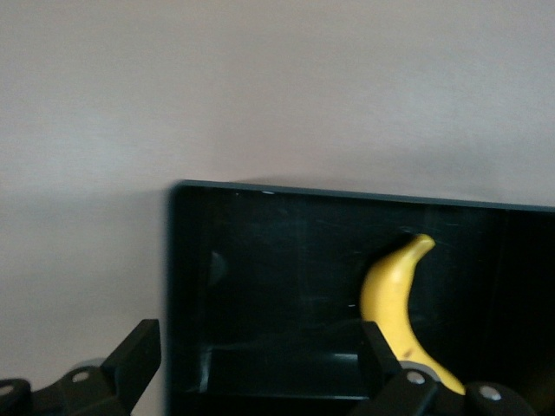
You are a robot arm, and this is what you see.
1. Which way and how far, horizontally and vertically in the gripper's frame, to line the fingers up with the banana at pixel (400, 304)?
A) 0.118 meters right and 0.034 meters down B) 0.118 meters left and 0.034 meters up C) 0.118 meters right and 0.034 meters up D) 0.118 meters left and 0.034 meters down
A) 0.118 meters right and 0.034 meters down
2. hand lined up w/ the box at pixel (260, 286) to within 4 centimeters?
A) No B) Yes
B) Yes
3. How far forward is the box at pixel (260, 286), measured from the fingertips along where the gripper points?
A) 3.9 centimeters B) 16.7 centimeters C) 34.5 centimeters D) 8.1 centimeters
B) 16.7 centimeters
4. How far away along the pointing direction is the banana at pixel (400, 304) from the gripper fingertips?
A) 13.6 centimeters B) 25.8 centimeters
A) 13.6 centimeters
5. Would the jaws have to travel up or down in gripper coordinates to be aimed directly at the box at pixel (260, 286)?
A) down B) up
A) down
